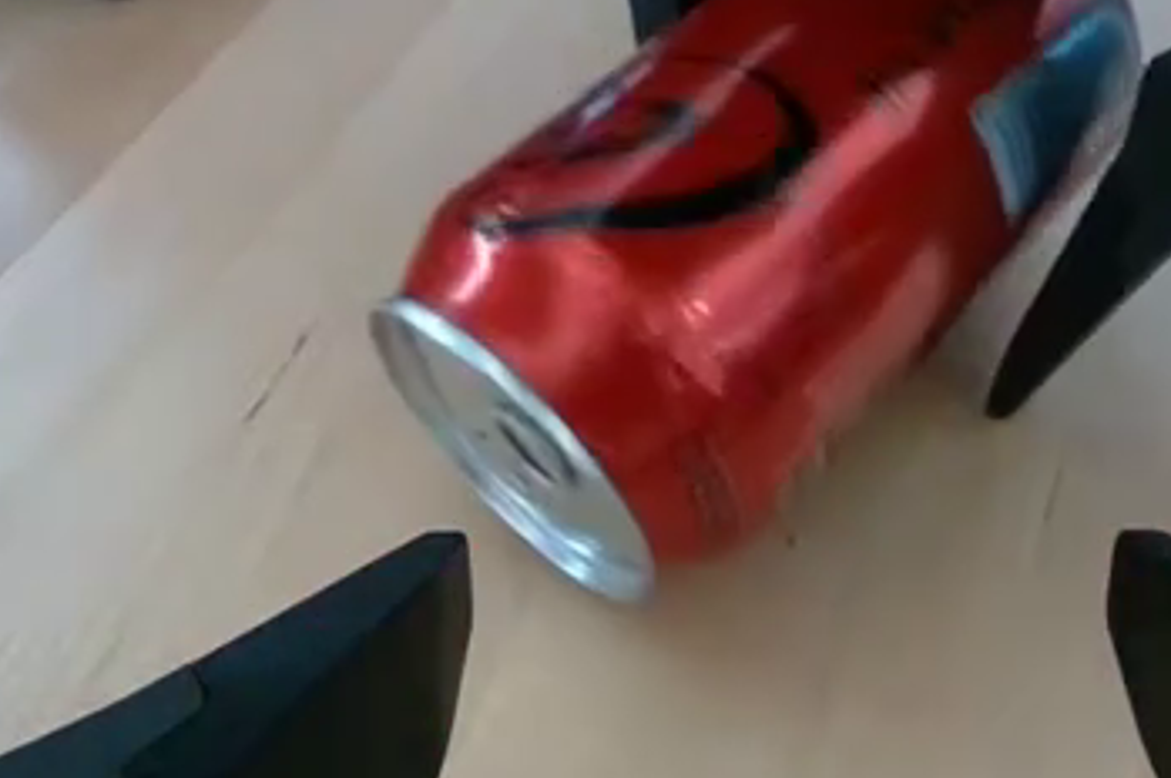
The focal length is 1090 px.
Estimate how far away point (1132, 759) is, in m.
0.152
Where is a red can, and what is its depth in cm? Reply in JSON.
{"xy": [766, 209], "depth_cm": 13.3}
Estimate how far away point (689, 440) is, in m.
0.126
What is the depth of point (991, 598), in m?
0.168
